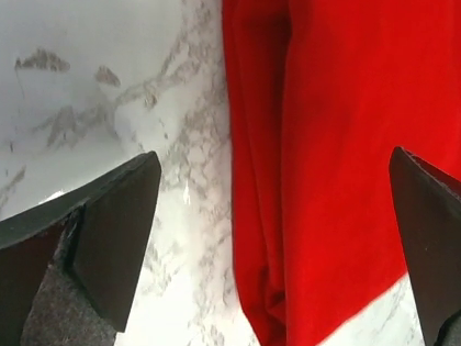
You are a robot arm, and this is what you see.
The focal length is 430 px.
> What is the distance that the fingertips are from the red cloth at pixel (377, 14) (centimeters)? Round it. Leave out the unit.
7
